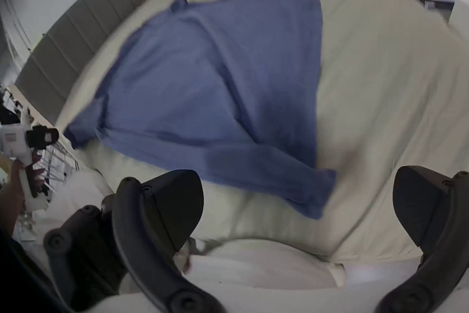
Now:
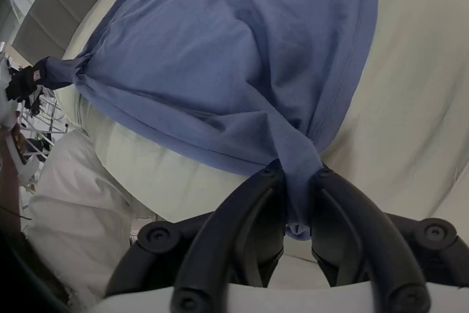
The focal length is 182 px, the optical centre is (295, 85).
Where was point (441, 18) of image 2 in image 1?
[374, 42]
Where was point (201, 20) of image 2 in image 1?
[192, 75]
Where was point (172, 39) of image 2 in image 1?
[171, 90]
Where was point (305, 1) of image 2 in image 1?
[265, 53]
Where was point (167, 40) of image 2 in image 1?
[167, 91]
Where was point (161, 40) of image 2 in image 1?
[162, 92]
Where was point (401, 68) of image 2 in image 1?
[334, 89]
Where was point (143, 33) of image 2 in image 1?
[146, 86]
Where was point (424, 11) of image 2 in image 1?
[358, 41]
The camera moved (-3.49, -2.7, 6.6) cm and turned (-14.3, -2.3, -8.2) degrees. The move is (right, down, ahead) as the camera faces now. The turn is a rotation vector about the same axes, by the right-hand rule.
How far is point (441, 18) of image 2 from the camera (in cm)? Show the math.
Same point in image 1: (374, 42)
Lens distortion: too large to triangulate
Estimated depth ≈ 16.5 cm
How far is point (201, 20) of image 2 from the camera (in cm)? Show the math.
Same point in image 1: (192, 75)
Lens distortion: too large to triangulate
Estimated depth ≈ 19.8 cm
